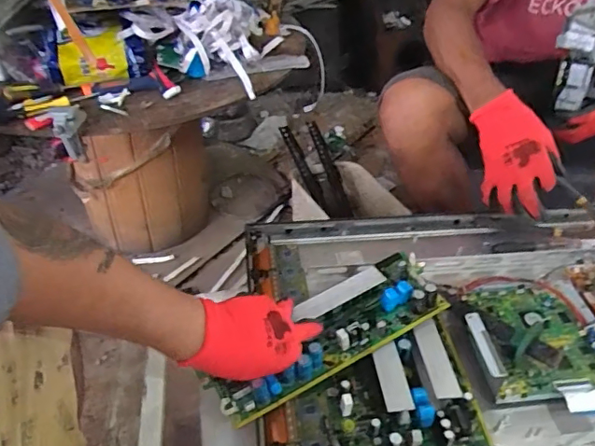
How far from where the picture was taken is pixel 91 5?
78.3cm

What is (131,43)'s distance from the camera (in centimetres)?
83.4

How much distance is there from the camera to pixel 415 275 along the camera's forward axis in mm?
695

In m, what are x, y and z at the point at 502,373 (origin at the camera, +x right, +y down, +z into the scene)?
(0.233, 0.171, 0.591)

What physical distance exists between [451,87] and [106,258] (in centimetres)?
63.8

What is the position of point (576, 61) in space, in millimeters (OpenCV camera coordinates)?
(454, -263, 846)

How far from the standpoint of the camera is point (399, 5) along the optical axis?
202.2 cm

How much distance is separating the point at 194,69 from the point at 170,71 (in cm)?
4.3

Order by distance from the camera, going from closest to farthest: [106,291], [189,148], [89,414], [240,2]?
[106,291], [240,2], [89,414], [189,148]

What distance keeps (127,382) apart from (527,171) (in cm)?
62.7

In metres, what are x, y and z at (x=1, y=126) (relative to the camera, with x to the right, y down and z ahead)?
(-0.433, -0.141, 0.761)

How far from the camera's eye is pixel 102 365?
3.471 feet

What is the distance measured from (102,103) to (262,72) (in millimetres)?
283

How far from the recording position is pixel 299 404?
1.957 feet

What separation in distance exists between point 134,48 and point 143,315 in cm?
54.0

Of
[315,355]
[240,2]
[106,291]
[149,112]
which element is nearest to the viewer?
[106,291]

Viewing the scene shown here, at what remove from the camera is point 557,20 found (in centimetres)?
99.2

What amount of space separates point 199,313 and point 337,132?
1265 mm

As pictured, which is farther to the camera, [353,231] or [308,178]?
[308,178]

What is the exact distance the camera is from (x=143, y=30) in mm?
849

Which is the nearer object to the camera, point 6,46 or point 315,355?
point 315,355

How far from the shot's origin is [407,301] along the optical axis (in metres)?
0.659
